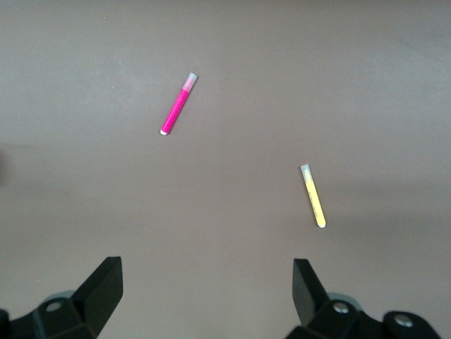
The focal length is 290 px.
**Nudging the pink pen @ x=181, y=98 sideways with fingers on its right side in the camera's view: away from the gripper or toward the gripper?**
away from the gripper

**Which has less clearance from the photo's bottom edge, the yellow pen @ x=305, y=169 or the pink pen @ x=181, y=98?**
the yellow pen

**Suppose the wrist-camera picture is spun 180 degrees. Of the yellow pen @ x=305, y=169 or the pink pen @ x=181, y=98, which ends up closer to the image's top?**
the yellow pen

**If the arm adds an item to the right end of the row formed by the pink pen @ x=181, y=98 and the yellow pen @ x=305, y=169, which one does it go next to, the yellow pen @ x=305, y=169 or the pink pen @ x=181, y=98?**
the yellow pen

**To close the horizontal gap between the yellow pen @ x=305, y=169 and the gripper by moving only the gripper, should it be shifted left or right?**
right

